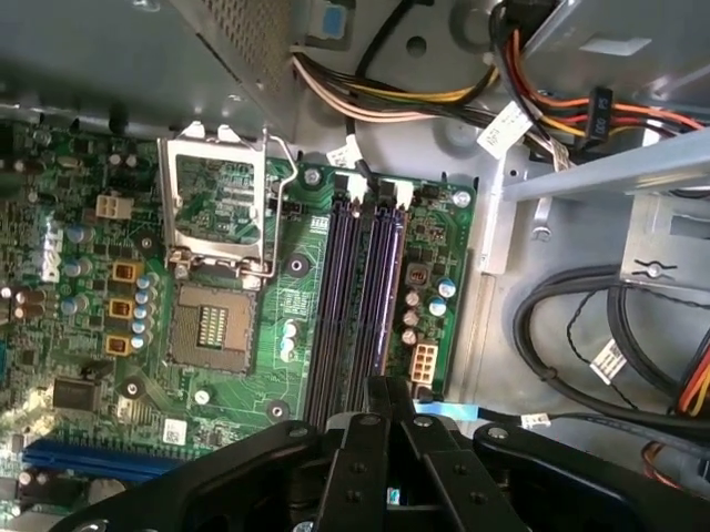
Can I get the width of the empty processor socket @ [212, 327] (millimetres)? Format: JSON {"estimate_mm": 40}
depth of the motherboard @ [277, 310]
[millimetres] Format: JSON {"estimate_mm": 216}
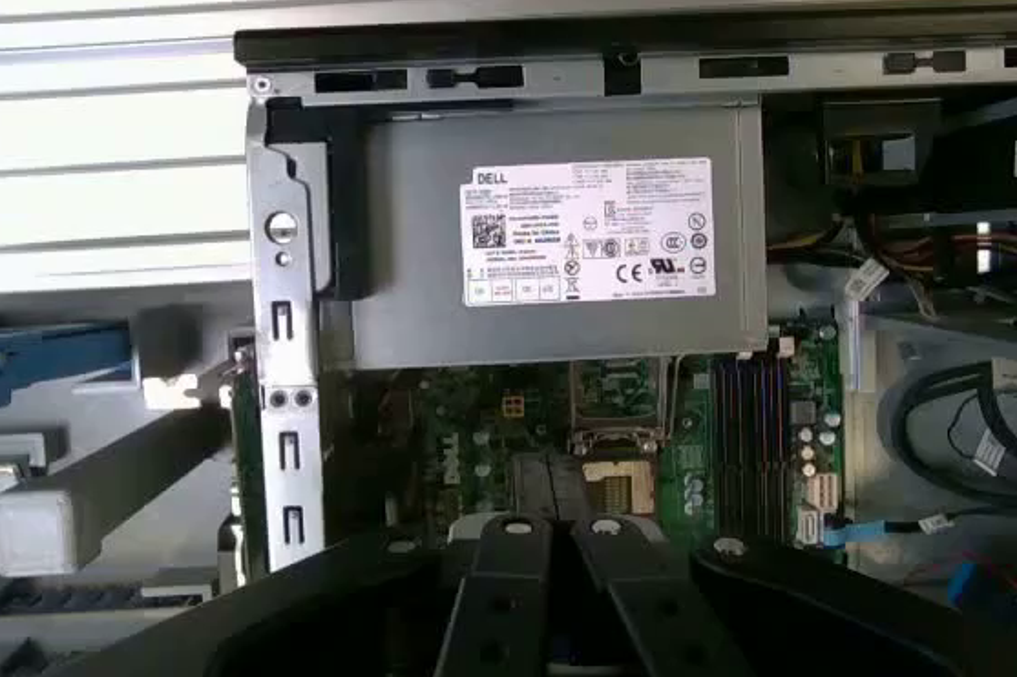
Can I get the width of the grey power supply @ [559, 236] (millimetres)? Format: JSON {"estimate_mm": 77}
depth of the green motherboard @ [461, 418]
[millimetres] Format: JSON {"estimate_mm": 369}
